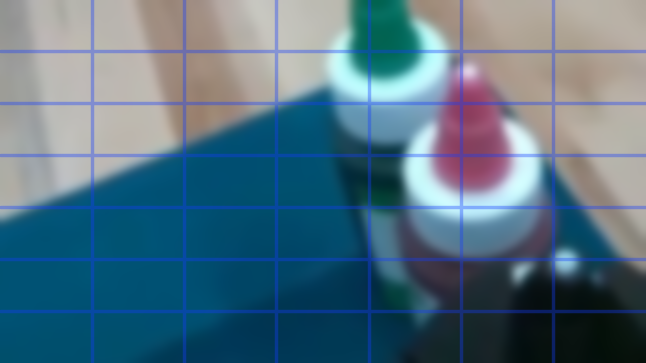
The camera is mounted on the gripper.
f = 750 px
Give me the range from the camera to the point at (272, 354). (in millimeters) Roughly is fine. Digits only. 236
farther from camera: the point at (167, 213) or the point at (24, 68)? point at (24, 68)
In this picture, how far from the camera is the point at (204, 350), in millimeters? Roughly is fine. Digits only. 241
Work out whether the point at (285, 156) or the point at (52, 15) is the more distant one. point at (52, 15)
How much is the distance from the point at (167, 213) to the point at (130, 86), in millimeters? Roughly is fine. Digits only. 123
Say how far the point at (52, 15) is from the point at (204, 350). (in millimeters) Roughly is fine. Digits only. 187
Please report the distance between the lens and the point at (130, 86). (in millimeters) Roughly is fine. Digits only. 319
